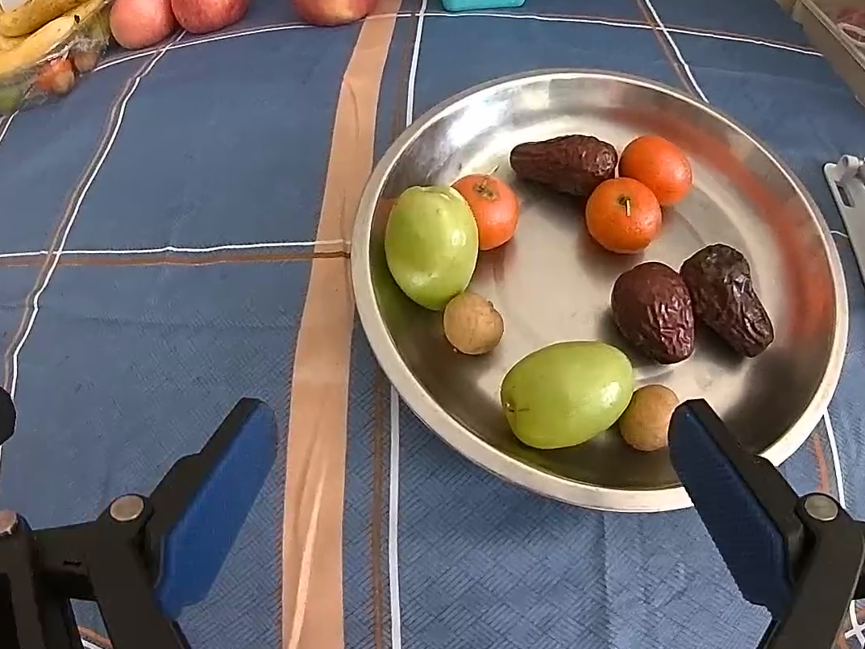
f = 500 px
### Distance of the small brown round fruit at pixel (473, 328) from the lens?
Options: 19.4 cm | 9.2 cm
19.4 cm

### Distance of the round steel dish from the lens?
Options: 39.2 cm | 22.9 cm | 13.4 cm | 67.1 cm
22.9 cm

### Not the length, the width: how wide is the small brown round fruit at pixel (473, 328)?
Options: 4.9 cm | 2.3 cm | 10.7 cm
2.3 cm

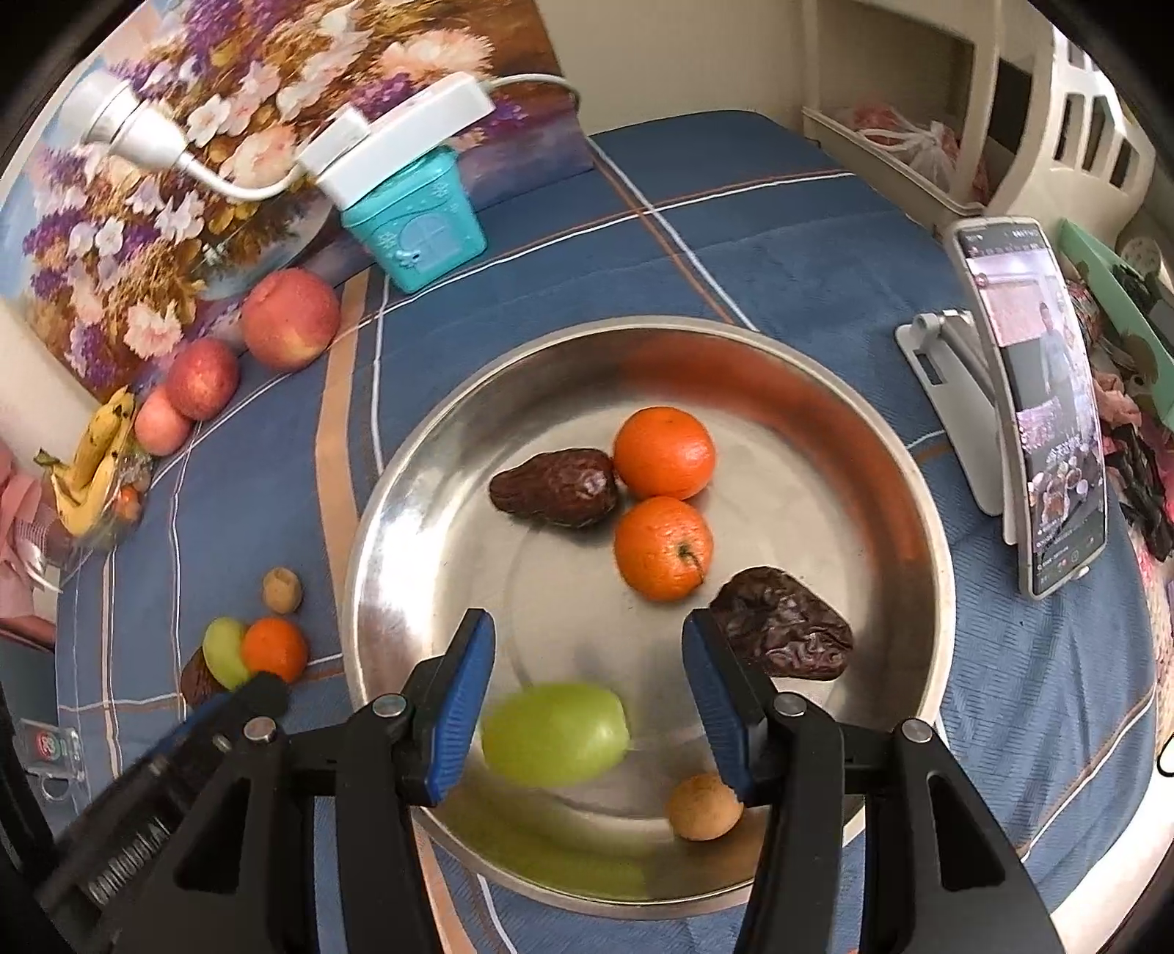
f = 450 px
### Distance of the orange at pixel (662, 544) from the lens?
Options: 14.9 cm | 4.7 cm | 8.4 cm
14.9 cm

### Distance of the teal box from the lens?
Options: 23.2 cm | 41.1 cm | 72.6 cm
23.2 cm

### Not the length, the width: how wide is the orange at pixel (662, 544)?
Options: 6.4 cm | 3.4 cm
3.4 cm

